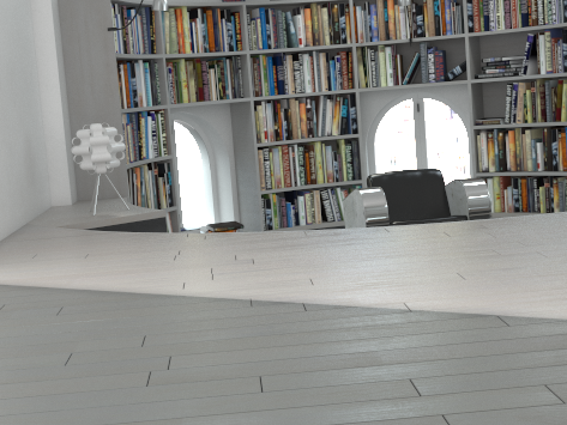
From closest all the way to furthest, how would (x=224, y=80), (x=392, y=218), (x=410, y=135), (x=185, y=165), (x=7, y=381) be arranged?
(x=7, y=381) → (x=392, y=218) → (x=224, y=80) → (x=185, y=165) → (x=410, y=135)

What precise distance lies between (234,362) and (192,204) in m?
27.4

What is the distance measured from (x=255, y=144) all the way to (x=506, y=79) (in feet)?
6.85

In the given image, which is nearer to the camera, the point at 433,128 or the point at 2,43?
the point at 2,43

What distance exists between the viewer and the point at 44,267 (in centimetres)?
429

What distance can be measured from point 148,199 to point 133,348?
5.07 meters

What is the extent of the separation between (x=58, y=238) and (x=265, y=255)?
4.78 feet

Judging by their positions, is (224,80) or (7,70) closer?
(7,70)

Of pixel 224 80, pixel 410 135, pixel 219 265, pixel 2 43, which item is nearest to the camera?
pixel 219 265

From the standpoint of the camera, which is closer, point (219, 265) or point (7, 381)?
point (7, 381)

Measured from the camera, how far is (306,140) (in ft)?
29.2

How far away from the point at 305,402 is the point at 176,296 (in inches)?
52.5

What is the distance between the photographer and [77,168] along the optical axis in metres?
7.13

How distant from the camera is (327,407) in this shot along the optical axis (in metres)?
2.14

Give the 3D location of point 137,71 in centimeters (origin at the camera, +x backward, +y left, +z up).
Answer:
(-772, 107, 103)

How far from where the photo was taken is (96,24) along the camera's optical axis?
7.02 metres

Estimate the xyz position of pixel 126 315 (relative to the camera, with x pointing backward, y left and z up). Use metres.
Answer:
(-3.21, 0.48, -0.31)

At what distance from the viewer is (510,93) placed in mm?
8608

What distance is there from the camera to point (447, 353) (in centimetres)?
248

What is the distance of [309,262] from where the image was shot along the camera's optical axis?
3.90 meters

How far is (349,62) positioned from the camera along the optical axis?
898cm

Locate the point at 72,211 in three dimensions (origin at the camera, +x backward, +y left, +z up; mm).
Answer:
(-6467, 1288, 7)

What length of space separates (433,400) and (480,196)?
4.75 meters
